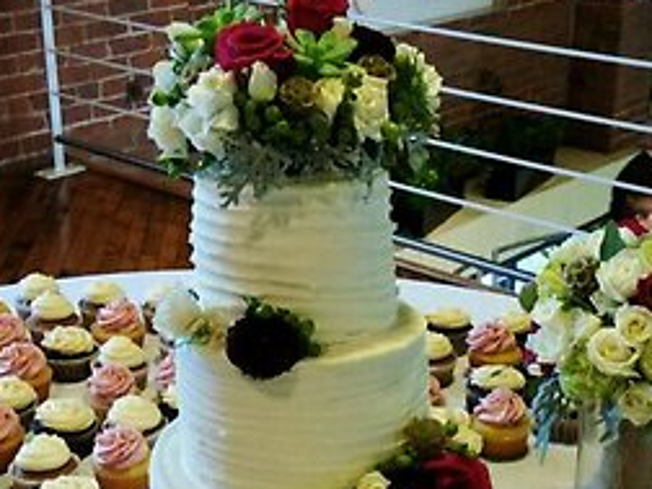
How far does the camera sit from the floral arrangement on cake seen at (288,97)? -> Approx. 1.42 meters.
